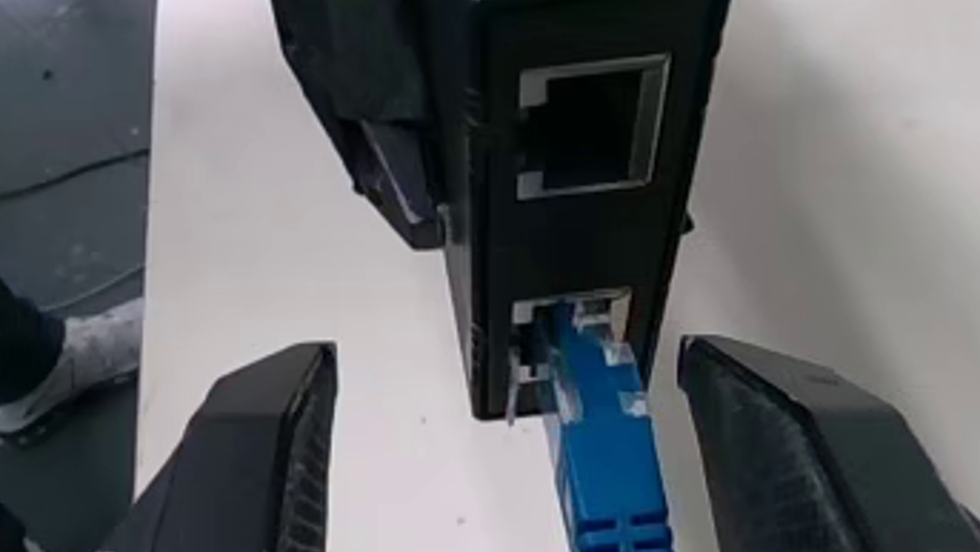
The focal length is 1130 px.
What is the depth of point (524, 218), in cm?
11.0
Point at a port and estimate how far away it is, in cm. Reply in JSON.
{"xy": [587, 115], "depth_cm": 10.1}
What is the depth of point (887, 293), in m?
0.224
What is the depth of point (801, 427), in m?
0.076
